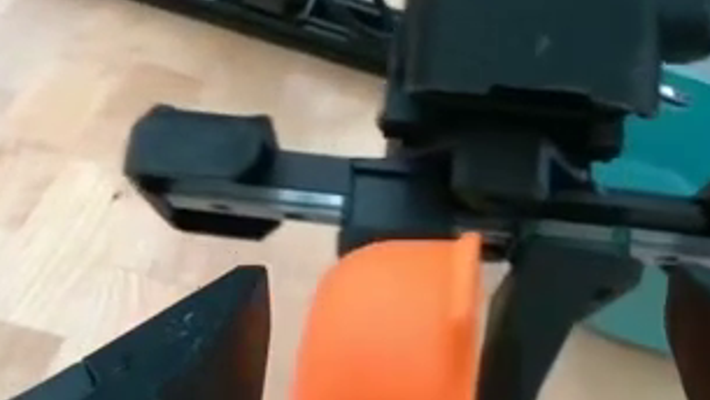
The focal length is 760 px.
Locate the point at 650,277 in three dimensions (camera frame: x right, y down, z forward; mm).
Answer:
(156, 41, 392)

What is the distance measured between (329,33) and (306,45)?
0.064 feet

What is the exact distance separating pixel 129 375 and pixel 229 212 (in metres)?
0.141

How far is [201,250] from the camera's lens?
0.406 meters

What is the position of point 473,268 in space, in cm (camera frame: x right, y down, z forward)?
(1.9, 1.1, 12.3)

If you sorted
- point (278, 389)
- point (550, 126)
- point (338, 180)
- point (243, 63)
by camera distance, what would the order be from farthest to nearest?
1. point (243, 63)
2. point (278, 389)
3. point (338, 180)
4. point (550, 126)

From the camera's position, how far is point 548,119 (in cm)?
17.1

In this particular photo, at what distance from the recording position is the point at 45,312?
35.7 cm

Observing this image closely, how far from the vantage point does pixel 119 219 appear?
408mm

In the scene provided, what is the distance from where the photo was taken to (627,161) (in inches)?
21.97

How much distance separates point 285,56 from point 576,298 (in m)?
0.409

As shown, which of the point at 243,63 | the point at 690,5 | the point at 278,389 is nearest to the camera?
the point at 690,5

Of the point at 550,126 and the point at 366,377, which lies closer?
the point at 366,377

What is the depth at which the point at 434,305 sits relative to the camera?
0.119 metres

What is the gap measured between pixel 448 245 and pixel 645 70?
0.051 m

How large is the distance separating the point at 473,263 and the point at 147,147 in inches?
3.87

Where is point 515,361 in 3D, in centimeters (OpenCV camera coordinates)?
(3.9, 3.9, 18.1)

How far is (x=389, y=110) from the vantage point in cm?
18.7

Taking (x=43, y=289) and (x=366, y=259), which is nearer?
(x=366, y=259)

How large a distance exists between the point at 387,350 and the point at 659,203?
0.104 meters

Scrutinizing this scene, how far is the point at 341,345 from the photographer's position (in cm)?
12.3

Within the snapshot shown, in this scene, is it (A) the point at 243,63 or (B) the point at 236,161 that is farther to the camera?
(A) the point at 243,63

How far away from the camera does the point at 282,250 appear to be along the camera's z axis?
420mm
